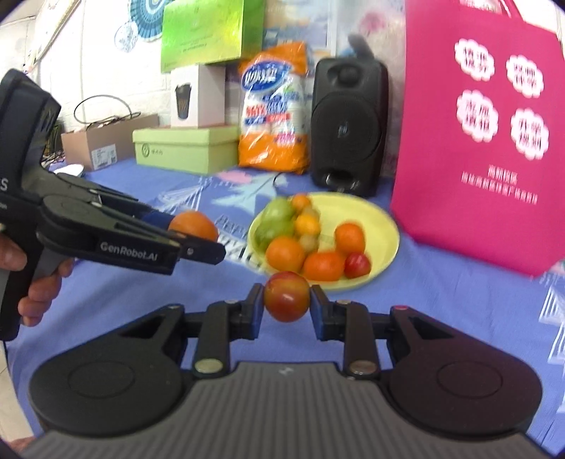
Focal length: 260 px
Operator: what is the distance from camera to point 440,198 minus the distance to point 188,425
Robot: 25.1 centimetres.
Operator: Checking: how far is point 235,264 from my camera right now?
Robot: 29.7 centimetres.
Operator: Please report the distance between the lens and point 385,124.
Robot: 36.7 centimetres.
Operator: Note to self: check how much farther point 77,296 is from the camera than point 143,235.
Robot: 10.0 centimetres.
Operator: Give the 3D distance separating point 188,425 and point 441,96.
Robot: 39.1 centimetres.
